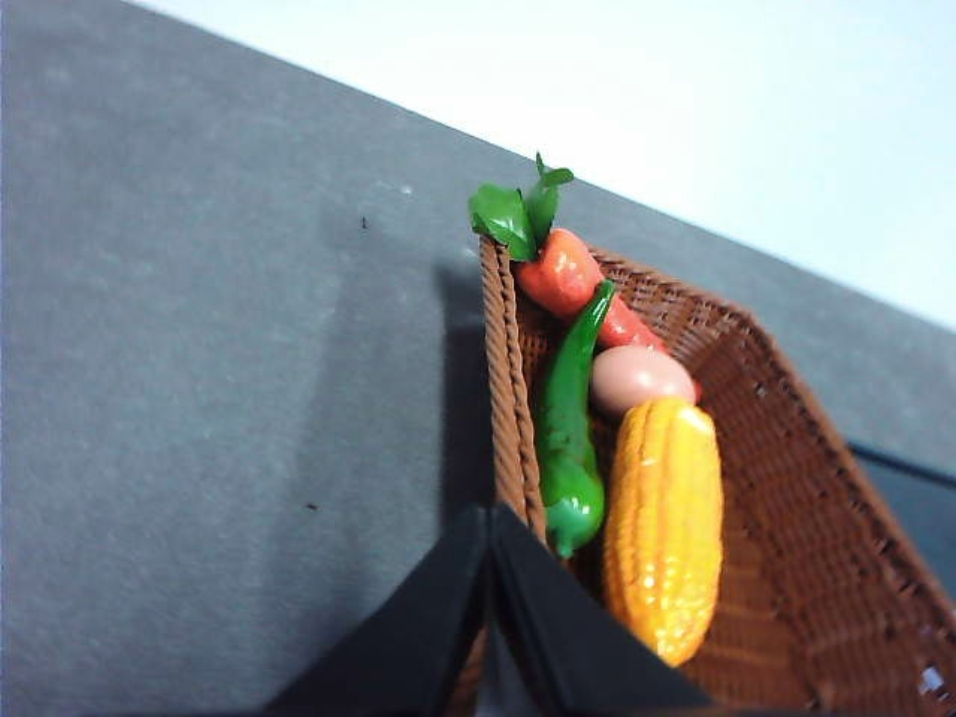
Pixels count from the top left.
is the robot hand on the right or left of the brown wicker basket near (814,495) in this shot?
Answer:
Left
quick one: does the green pepper near (568,433) have to move left or right to line up with the gripper?
Answer:
Left
Given that the brown wicker basket near (814,495) won't move, must the corn near (665,526) go left or right to reach it?
Answer:
Right
